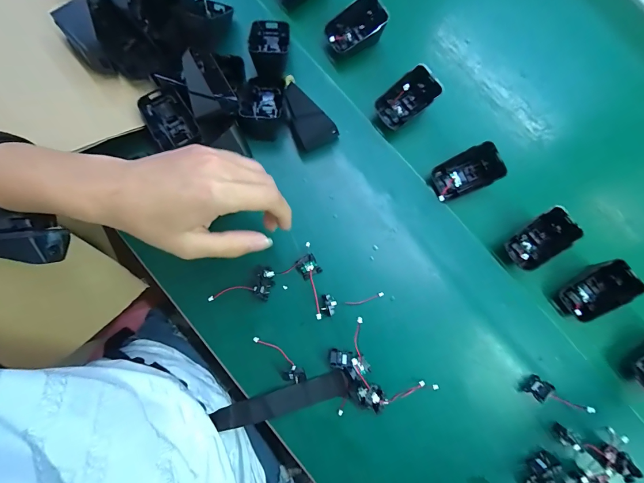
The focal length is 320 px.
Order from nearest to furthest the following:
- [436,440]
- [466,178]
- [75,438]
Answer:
1. [75,438]
2. [436,440]
3. [466,178]

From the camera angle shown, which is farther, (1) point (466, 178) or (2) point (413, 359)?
(1) point (466, 178)

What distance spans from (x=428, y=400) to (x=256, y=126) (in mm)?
339

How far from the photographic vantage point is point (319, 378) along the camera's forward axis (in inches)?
13.23

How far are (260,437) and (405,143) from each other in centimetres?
43.0

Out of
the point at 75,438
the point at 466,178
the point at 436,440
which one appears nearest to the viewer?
the point at 75,438

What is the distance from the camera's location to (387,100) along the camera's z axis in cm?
36.5

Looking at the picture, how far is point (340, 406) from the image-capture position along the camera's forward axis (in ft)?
1.083

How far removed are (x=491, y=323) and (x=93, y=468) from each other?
0.410 metres

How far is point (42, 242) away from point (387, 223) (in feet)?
1.034

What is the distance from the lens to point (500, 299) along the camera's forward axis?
1.185 feet

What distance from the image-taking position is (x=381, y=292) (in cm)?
34.7

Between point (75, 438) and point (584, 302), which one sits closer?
point (75, 438)

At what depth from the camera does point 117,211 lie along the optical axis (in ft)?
0.720

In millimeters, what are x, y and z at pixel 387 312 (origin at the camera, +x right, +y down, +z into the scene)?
(70, 76, 343)

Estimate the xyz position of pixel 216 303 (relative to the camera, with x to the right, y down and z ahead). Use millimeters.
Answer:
(-114, 67, 344)

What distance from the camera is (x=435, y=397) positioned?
330 millimetres

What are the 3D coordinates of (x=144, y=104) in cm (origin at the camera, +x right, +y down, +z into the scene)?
(-19.0, -14.6, 34.3)

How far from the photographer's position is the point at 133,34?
346 millimetres

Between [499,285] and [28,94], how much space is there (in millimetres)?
618

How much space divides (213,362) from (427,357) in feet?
0.944

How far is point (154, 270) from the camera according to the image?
33.7cm

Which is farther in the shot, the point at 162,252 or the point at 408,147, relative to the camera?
the point at 408,147
